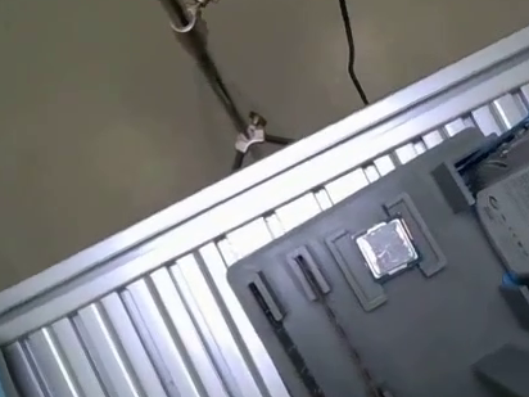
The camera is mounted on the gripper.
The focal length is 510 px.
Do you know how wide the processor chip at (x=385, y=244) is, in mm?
34
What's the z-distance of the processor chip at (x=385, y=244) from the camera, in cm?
34.1
